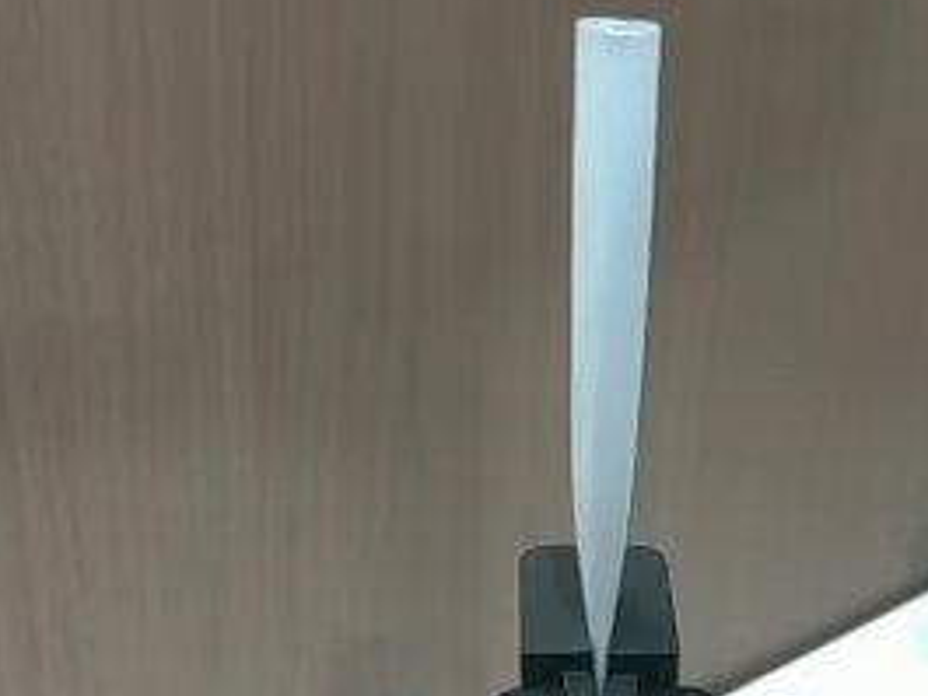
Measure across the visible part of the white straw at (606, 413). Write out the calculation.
Actual size ≈ 7.3 cm
Edges: (598, 655), (620, 19)
Apparent size = √((620 - 598)² + (655 - 19)²) = 636 px
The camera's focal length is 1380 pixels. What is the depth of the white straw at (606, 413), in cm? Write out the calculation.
Distance = focal length · actual size / apparent size = 1380 · 7.3 / 636 = 15.8 cm
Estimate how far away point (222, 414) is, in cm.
36.7
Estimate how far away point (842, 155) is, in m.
0.502
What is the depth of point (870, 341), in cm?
54.8
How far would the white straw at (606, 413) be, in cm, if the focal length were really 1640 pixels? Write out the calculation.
Distance = focal length · actual size / apparent size = 1640 · 7.3 / 636 = 18.8 cm
